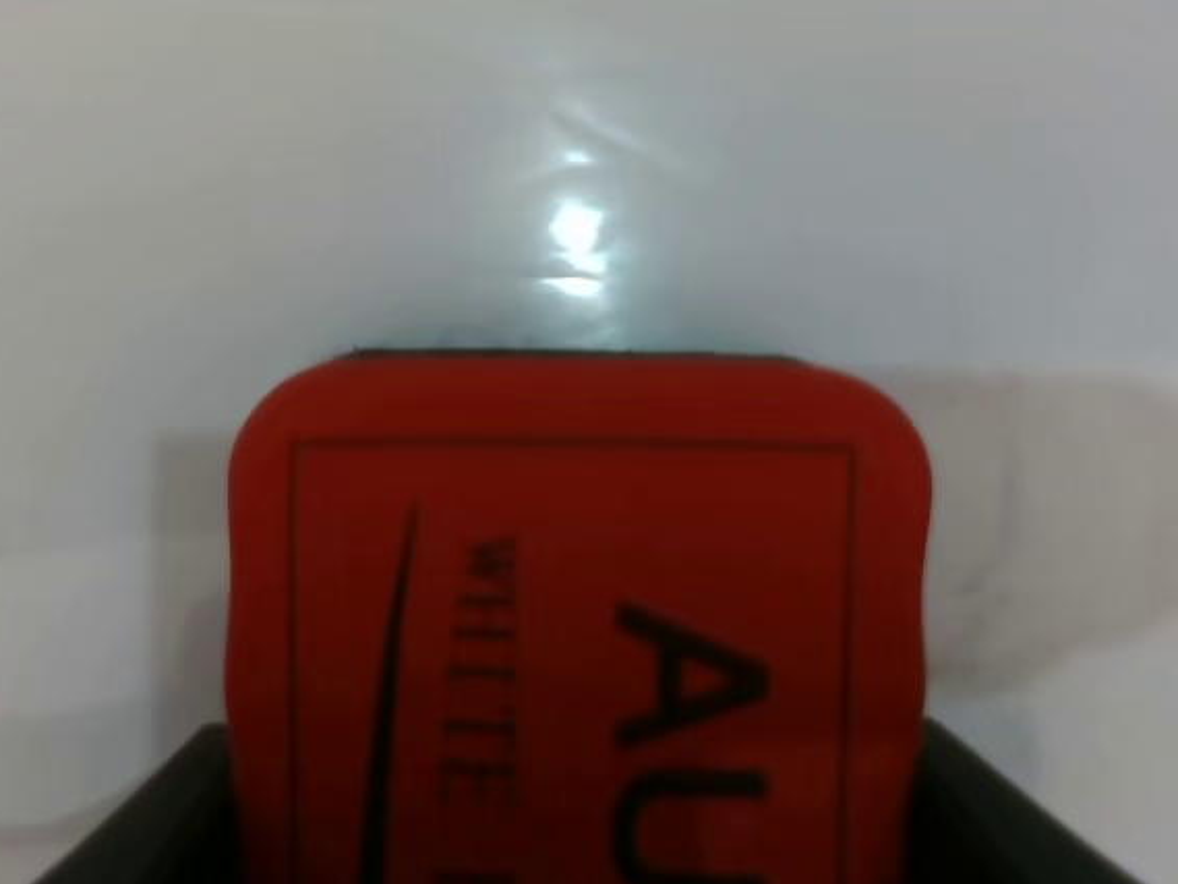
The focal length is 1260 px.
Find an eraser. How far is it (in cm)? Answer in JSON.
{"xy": [580, 582], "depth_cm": 9.0}
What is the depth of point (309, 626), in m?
0.090
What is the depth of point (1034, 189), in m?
0.116
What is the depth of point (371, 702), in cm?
9.1
